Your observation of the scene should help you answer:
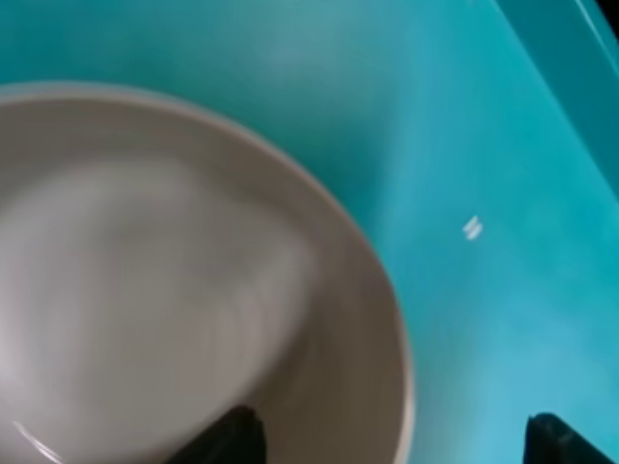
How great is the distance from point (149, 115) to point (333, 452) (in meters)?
0.083

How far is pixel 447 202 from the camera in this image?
15.4cm

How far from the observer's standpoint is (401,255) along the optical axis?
6.16 inches

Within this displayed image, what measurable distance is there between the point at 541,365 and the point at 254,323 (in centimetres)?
8.9

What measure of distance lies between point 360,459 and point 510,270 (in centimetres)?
7.2

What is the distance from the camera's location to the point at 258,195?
0.443 ft

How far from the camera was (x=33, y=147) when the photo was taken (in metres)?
0.121

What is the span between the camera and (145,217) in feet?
0.449

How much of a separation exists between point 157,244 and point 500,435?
11.6cm

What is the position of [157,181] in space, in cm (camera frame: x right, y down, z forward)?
(-3.4, -1.2, 13.5)

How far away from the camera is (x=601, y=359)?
16.3 centimetres

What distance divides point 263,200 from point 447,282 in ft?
0.197

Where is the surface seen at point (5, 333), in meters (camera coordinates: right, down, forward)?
(-0.069, 0.023, 0.138)

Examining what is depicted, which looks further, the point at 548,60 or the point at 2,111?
the point at 548,60

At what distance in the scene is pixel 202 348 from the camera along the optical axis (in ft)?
0.469

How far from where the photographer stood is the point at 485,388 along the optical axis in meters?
0.163

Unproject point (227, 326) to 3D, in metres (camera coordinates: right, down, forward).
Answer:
(-0.020, 0.024, 0.142)

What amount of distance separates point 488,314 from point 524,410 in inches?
1.36

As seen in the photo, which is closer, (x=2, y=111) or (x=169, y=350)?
(x=2, y=111)

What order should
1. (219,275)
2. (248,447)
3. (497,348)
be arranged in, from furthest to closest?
(497,348), (219,275), (248,447)

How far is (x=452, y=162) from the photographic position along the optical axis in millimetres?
152

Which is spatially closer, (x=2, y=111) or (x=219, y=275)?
(x=2, y=111)

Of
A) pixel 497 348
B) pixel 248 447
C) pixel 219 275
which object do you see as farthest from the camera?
pixel 497 348
